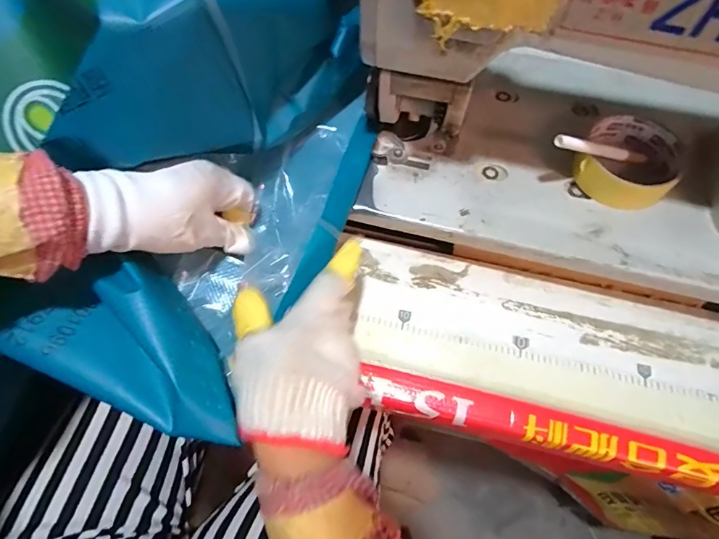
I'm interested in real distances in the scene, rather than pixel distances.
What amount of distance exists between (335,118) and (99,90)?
0.672 feet

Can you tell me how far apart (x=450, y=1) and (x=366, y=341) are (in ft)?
0.816

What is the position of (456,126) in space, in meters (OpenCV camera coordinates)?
(0.082, -0.122, 0.359)

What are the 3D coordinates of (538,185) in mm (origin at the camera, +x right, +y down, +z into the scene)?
(156, -73, 369)

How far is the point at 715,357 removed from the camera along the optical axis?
14.07 inches

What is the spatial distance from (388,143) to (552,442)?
28.2 centimetres

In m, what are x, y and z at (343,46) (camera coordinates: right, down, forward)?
(-0.013, -0.187, 0.355)

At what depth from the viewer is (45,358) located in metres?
0.273

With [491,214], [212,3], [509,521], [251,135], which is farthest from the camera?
[509,521]

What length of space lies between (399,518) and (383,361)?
30.95 inches

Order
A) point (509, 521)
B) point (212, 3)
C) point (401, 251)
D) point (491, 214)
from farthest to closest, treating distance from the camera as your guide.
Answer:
point (509, 521), point (401, 251), point (491, 214), point (212, 3)

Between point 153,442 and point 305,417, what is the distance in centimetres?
27.5

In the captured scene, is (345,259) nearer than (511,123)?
Yes

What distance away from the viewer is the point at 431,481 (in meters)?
0.981

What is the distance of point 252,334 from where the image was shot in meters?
0.273

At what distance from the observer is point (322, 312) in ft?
0.904

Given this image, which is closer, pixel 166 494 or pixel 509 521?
pixel 166 494

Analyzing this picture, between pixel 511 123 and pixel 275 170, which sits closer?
pixel 275 170

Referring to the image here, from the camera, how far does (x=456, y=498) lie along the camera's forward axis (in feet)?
3.210

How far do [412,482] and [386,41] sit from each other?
96.0cm

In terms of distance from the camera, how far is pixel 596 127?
0.375 m

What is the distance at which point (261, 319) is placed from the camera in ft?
0.911

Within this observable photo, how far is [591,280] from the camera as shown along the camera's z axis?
0.389 m
